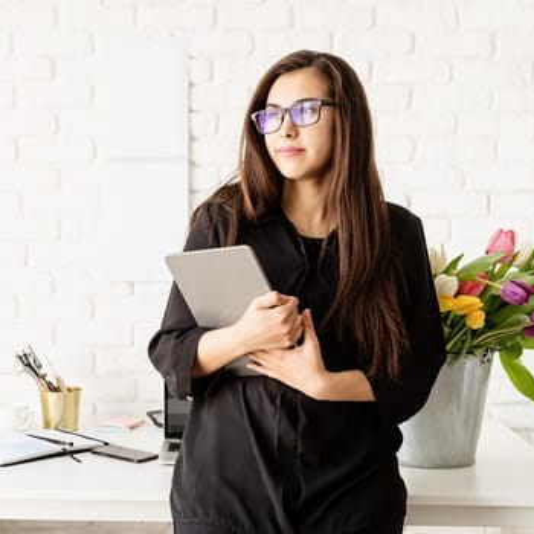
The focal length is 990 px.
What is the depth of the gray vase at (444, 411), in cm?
195.1
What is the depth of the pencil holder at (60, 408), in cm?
235.9
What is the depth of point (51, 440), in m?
2.14
